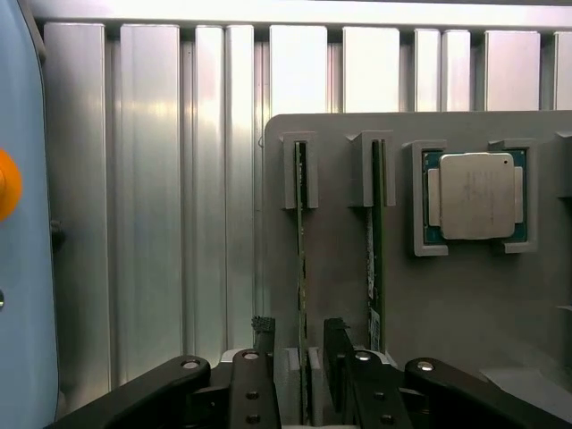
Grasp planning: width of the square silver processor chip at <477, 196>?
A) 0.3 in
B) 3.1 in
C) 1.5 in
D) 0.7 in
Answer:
C)
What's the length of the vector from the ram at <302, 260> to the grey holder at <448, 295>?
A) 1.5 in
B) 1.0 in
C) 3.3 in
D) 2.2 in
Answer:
C)
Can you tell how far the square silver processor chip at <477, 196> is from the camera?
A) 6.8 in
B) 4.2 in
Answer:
A)
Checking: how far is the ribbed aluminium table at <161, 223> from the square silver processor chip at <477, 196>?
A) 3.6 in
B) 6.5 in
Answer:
B)
